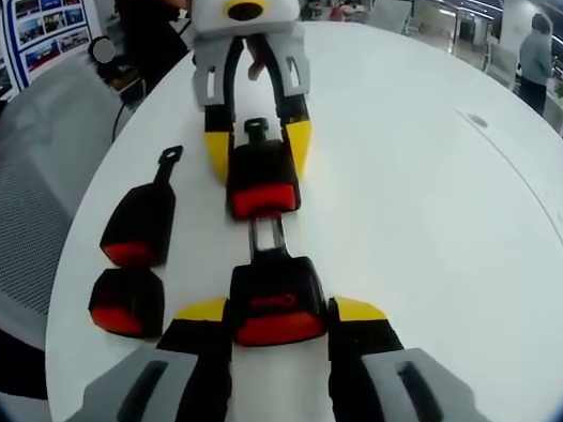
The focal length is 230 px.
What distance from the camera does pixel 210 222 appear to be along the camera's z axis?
0.175 meters

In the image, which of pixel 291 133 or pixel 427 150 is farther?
pixel 427 150

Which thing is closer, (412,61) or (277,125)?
(277,125)

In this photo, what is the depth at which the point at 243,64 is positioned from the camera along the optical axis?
0.469 metres

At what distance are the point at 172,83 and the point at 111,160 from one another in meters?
0.318

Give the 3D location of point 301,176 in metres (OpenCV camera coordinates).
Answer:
(0.018, -0.031, 0.198)

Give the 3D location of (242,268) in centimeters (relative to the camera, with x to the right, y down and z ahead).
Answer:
(-2.2, 3.3, 12.7)

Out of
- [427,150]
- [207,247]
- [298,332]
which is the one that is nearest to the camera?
[298,332]

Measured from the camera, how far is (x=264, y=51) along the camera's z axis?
0.155 m

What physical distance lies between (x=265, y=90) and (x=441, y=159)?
283 millimetres

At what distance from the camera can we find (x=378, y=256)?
145 mm

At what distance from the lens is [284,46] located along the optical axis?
150 millimetres

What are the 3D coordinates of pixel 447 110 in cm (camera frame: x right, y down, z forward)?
(28.7, -16.6, 28.0)

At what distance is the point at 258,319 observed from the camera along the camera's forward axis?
0.335 feet

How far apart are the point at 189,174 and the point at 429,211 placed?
0.229 metres

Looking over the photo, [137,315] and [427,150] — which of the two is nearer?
[137,315]

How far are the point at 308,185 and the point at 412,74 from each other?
46.0 cm

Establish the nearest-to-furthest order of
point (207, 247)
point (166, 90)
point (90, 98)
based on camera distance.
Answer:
point (207, 247) → point (90, 98) → point (166, 90)

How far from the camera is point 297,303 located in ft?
0.350

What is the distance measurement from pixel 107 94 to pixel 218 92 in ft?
1.077

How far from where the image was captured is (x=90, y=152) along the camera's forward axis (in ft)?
0.893

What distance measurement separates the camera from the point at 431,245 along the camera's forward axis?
14.3 cm

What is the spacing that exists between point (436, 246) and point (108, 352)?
258mm
